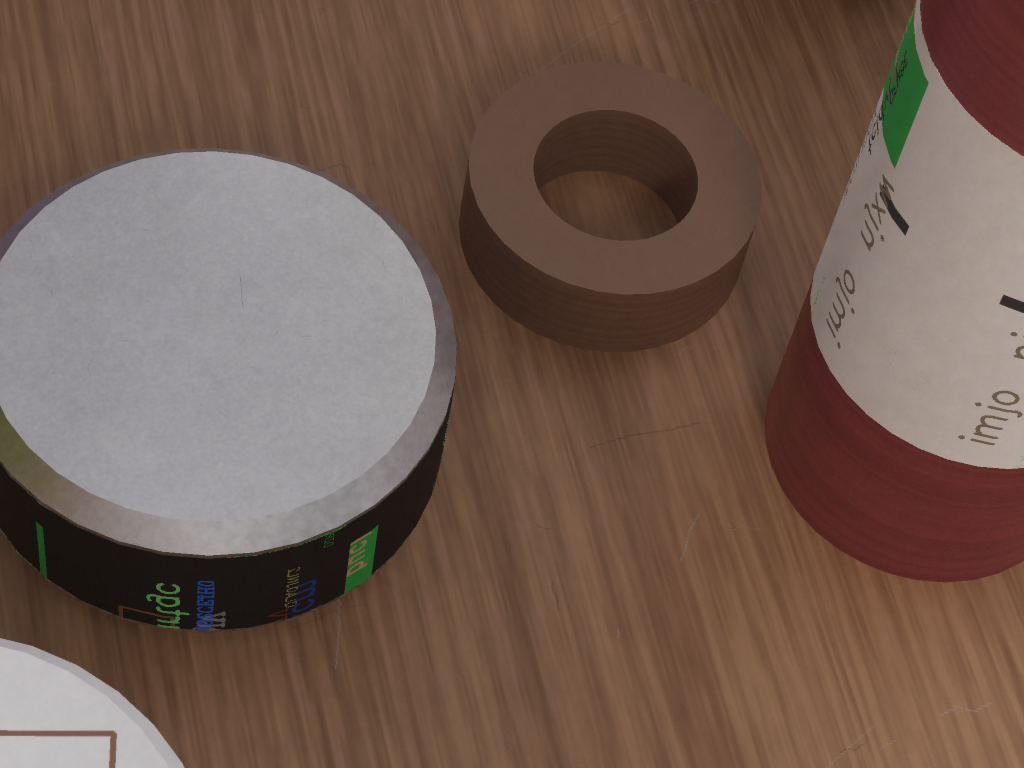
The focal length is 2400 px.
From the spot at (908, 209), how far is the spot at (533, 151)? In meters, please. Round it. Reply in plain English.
The vector from the spot at (908, 209) to the spot at (533, 151) has a length of 0.11 meters.

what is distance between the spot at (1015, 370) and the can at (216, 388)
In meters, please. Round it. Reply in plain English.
The real-world distance between the spot at (1015, 370) and the can at (216, 388) is approximately 0.13 meters.

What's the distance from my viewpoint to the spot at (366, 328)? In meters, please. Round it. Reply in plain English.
Seen from the camera, the spot at (366, 328) lies at a depth of 0.41 meters.

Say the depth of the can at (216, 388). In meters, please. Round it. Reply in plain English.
Seen from the camera, the can at (216, 388) lies at a depth of 0.40 meters.

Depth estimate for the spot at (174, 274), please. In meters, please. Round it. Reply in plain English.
In this image, the depth of the spot at (174, 274) is roughly 0.42 meters.

